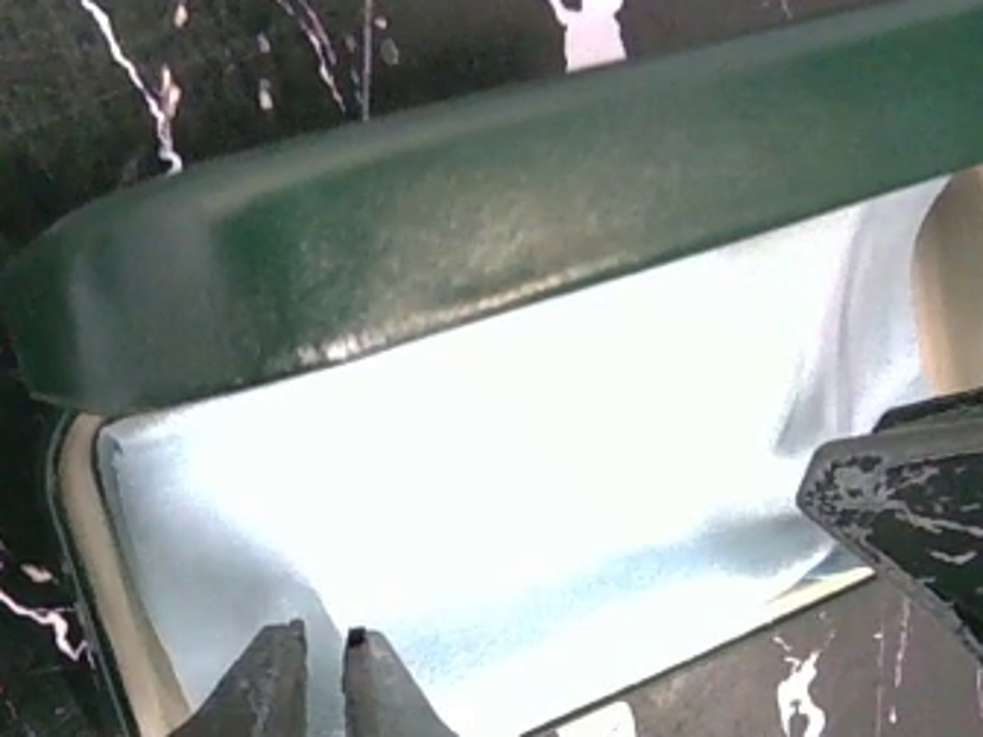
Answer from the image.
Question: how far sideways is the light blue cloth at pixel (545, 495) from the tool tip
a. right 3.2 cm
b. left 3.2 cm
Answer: a

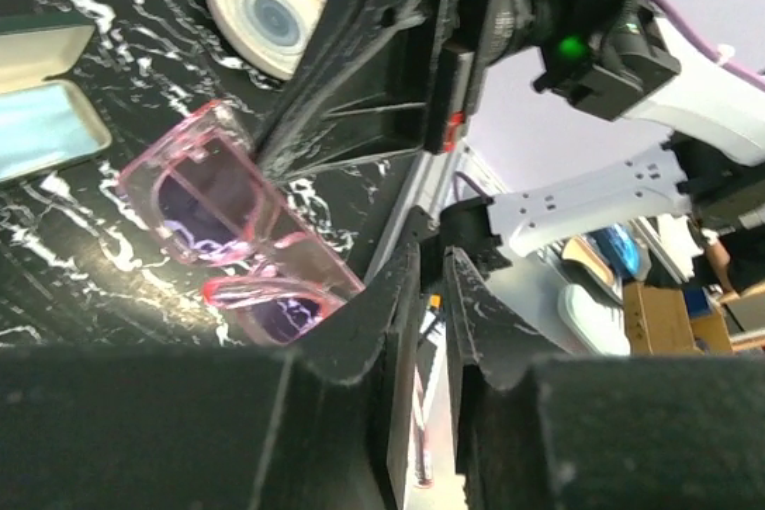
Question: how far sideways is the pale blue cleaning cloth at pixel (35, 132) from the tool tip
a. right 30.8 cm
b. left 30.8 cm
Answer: b

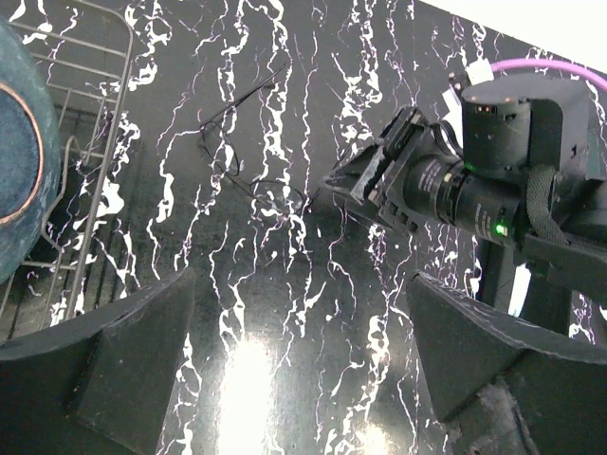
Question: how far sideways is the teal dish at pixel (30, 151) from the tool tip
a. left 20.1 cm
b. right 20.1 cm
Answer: a

